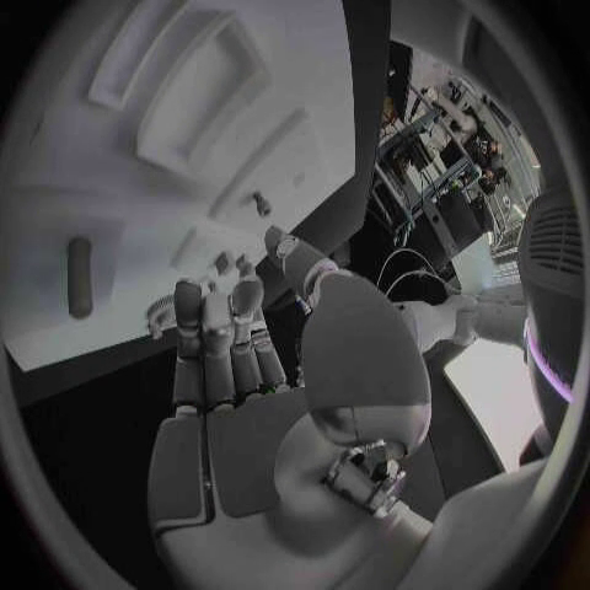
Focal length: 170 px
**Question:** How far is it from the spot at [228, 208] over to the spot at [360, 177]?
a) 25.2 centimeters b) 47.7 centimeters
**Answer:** a

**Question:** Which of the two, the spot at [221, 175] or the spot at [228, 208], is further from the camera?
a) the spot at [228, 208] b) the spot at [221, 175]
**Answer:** a

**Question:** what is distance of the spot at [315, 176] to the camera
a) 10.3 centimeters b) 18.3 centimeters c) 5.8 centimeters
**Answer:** b

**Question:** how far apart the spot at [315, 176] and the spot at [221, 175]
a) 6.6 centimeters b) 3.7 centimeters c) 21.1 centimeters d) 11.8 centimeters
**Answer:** d

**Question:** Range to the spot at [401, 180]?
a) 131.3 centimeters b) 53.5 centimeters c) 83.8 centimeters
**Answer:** c

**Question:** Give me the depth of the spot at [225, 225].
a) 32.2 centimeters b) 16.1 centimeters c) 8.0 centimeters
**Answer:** b

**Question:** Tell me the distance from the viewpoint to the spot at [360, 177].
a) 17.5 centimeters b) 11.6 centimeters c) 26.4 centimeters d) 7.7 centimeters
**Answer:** c

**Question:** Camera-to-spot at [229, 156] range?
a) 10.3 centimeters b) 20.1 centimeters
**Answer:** a

